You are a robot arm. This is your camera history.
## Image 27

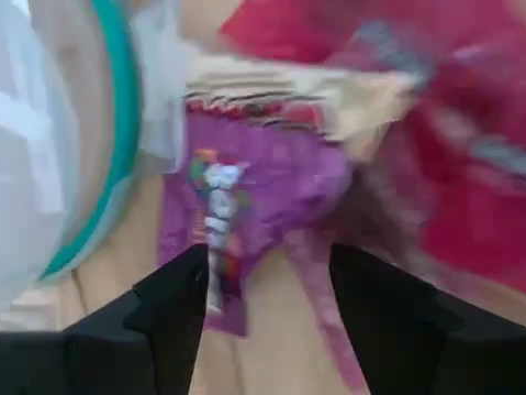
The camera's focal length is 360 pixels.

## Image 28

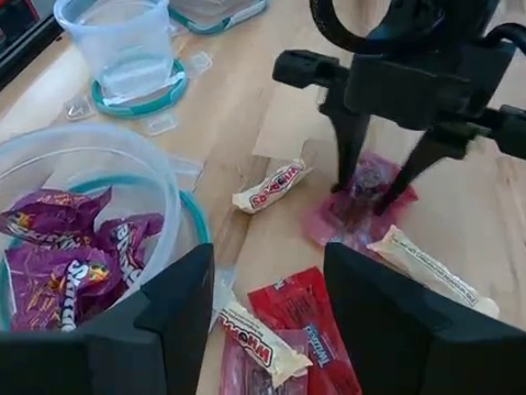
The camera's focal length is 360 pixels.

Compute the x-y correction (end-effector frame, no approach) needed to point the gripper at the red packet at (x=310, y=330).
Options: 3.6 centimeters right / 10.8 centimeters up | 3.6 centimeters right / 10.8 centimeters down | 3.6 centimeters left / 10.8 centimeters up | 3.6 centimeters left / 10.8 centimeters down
3.6 centimeters right / 10.8 centimeters down

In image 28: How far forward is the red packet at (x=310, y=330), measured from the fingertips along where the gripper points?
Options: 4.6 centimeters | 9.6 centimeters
9.6 centimeters

